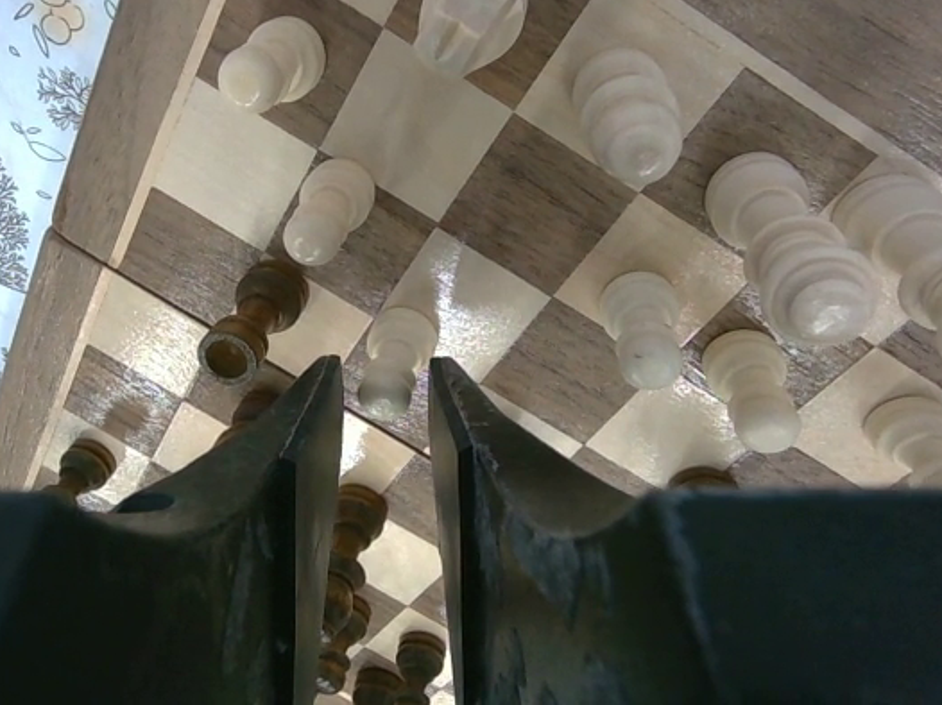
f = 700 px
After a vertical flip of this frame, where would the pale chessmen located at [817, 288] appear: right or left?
right
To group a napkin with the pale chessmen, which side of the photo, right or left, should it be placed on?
right
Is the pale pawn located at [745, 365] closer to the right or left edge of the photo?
right
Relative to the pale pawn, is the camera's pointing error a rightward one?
no
